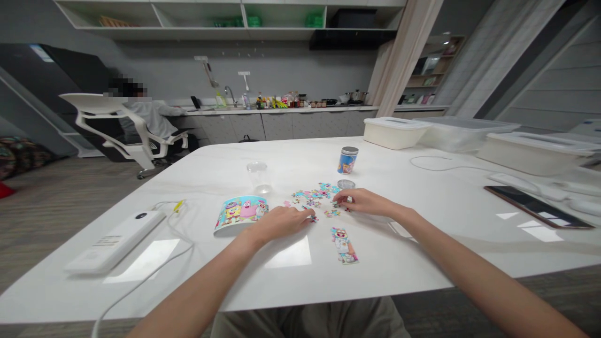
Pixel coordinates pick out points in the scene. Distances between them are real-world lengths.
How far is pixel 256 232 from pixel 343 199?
23.8 cm

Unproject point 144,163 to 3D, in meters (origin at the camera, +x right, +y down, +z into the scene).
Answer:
(-1.706, -0.085, 1.623)

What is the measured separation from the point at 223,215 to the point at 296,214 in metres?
0.17

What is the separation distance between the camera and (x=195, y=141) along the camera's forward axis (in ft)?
6.79

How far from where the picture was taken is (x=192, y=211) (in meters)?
0.39

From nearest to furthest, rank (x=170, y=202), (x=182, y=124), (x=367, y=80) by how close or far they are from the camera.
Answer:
(x=170, y=202)
(x=182, y=124)
(x=367, y=80)

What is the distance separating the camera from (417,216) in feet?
0.90

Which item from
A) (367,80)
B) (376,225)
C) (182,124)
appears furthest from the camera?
(367,80)

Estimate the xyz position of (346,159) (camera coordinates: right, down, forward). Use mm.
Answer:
(166, -44, 499)

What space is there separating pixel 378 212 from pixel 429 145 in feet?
2.50

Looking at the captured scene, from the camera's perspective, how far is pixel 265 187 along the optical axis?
0.47 m

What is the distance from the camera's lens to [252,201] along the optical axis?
36.9 cm

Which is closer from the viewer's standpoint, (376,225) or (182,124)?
(376,225)

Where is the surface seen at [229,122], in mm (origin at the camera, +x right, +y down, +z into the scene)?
(-918, -841, 1969)

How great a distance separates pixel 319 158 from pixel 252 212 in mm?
386

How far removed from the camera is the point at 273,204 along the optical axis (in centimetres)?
40.7

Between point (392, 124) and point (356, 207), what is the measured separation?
0.63 m

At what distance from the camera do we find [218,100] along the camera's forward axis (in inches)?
84.63

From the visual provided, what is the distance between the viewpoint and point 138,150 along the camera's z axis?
4.969 feet

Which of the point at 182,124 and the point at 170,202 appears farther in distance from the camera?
the point at 182,124

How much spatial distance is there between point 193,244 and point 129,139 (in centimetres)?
210.1

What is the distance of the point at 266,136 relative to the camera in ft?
6.89
